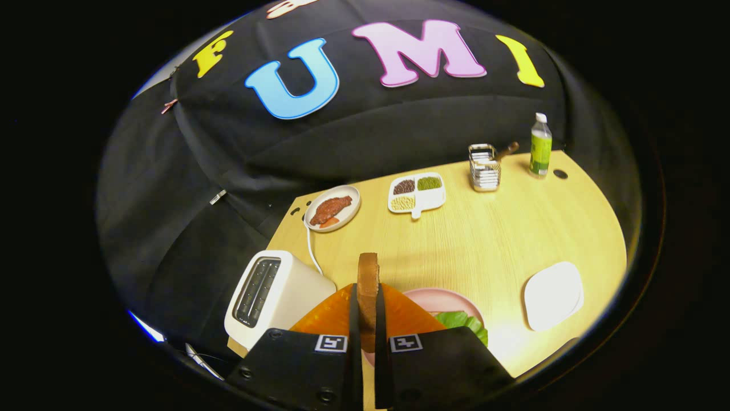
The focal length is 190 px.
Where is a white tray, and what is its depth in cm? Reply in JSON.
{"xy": [429, 197], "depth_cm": 45.9}
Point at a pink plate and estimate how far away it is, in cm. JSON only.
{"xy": [434, 298], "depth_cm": 26.7}
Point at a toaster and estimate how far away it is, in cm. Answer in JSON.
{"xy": [282, 287], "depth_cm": 21.0}
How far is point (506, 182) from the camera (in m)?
0.401
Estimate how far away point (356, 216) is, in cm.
53.2
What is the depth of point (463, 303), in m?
0.237
